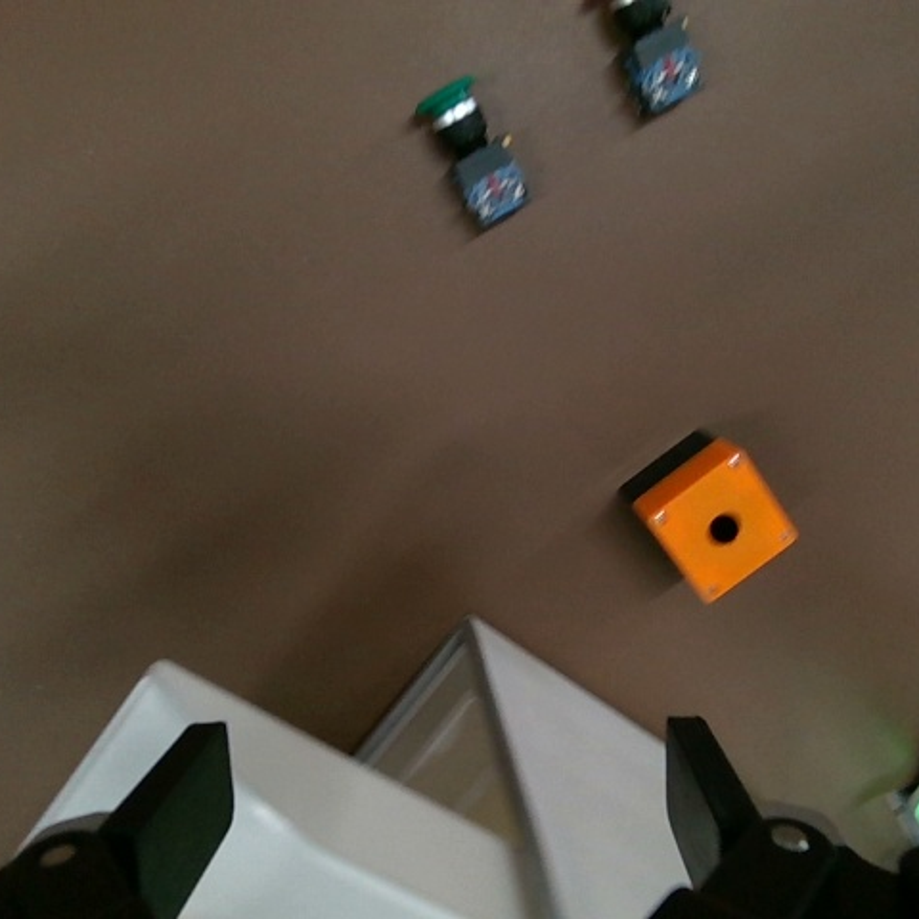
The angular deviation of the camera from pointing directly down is 17 deg.
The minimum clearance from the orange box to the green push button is 256mm.
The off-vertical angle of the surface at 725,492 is 88 deg.
